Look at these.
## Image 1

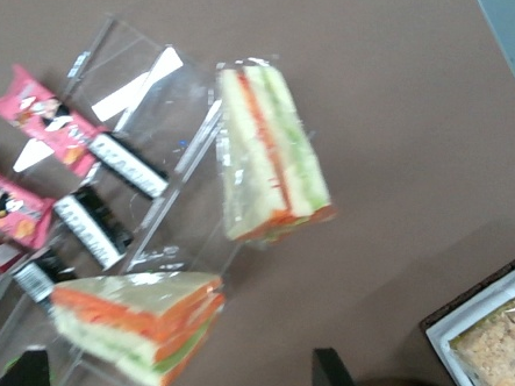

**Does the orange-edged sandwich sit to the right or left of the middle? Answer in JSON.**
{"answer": "left"}

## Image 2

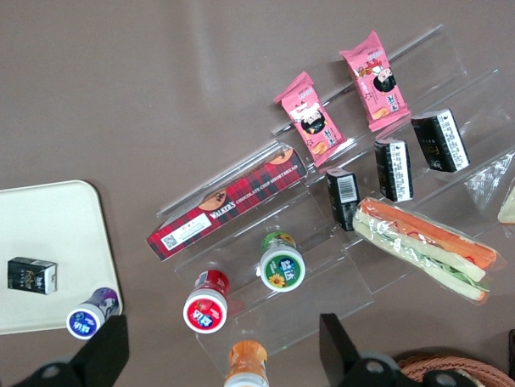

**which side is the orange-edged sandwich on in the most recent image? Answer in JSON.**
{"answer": "right"}

